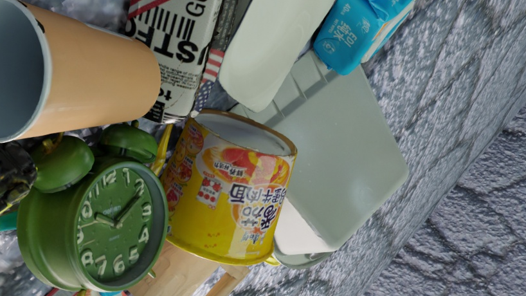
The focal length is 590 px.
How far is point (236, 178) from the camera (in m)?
0.52
